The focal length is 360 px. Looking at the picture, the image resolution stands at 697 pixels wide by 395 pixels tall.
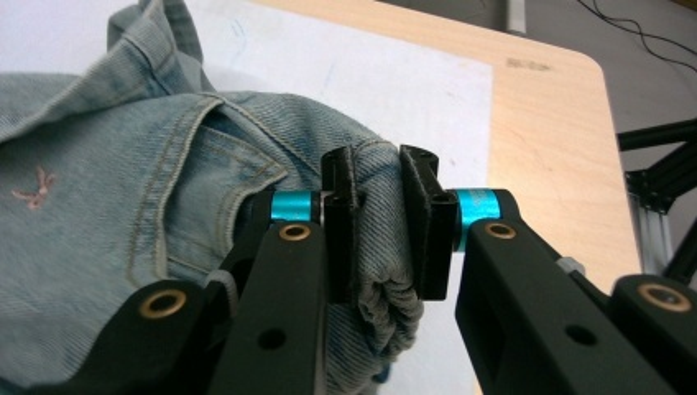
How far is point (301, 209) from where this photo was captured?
0.292 ft

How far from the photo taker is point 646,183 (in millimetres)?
1006

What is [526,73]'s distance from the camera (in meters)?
0.329

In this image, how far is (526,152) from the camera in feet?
0.920

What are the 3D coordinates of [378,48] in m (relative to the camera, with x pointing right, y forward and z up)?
(0.026, 0.296, 0.123)

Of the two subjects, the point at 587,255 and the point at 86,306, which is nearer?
the point at 86,306

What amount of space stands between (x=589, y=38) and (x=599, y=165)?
5.053ft

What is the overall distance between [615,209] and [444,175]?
138 millimetres

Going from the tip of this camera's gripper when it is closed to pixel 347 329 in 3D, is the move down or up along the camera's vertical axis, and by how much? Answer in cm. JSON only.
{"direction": "down", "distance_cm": 3.2}

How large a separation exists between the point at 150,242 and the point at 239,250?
8.4cm

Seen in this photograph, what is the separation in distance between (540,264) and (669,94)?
1.760m

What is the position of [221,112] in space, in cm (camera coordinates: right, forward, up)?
(-5.7, 16.1, 3.8)

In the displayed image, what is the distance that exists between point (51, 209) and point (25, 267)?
2.6cm

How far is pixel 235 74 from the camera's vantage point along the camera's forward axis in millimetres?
263

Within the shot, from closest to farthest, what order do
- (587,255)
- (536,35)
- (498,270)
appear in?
(498,270) → (587,255) → (536,35)

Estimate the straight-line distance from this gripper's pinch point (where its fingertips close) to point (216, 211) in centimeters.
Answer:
6.7

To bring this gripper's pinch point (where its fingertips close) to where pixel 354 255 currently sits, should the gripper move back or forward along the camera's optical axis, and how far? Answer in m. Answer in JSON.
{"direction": "back", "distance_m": 0.023}

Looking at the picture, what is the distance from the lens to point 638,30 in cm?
151.7

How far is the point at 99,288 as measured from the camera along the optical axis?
139 millimetres

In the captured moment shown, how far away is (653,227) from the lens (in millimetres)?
971

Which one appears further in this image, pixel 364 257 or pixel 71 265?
pixel 71 265

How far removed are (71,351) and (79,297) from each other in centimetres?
2.0

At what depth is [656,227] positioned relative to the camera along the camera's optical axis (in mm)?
971

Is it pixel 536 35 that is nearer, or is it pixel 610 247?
pixel 610 247

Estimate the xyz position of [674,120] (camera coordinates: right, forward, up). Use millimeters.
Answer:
(1154, 1254, 268)

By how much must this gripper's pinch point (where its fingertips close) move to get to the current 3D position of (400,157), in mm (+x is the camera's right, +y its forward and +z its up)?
(8, 3, 19)

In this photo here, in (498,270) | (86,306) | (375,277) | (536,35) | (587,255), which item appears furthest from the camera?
(536,35)
